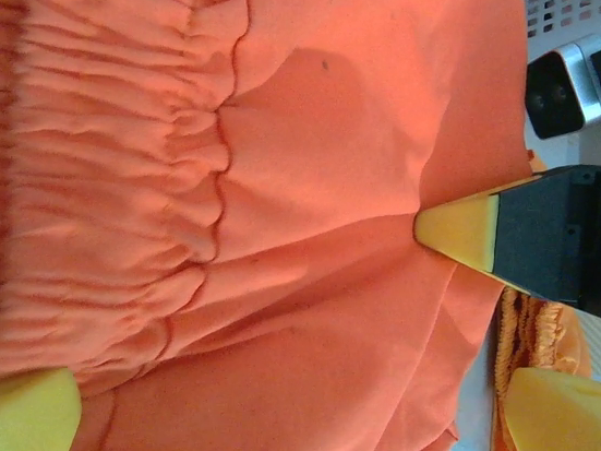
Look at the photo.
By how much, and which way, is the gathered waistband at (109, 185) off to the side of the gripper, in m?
left 0.037 m
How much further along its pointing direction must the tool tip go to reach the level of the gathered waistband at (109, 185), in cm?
1.4 cm
